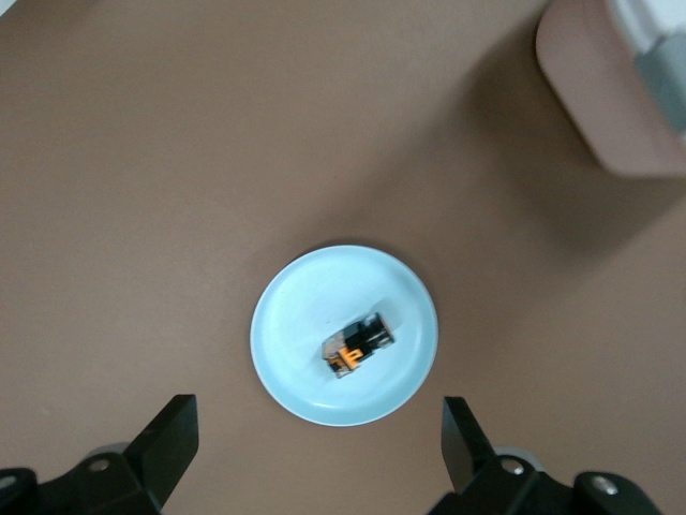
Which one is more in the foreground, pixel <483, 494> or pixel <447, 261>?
pixel <483, 494>
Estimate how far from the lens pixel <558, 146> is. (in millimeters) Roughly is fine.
428 millimeters
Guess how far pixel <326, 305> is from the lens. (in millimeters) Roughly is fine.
418 millimeters
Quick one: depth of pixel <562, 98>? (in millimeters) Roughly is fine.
408 millimeters
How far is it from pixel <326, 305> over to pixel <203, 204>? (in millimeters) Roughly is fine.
155 millimeters
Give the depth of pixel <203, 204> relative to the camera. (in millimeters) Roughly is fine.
398 millimeters
